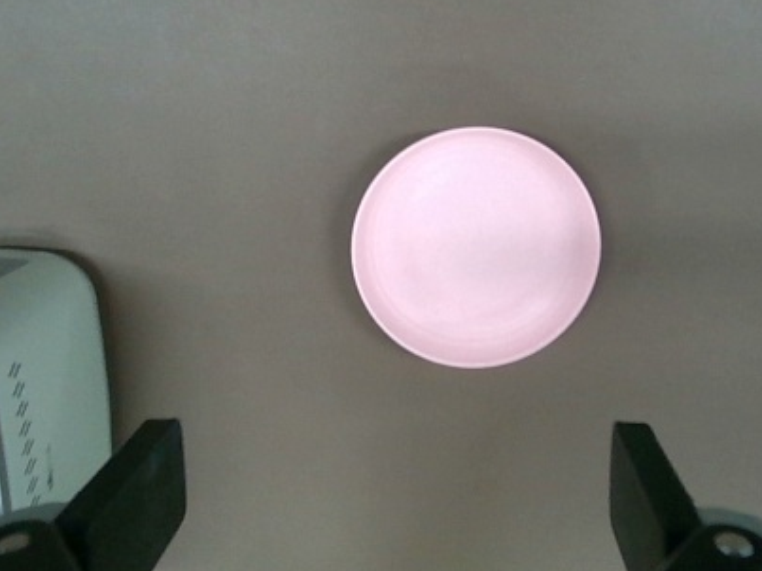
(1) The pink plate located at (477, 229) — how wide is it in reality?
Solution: approx. 7.9 in
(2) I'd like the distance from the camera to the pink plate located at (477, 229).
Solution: approx. 23.7 in
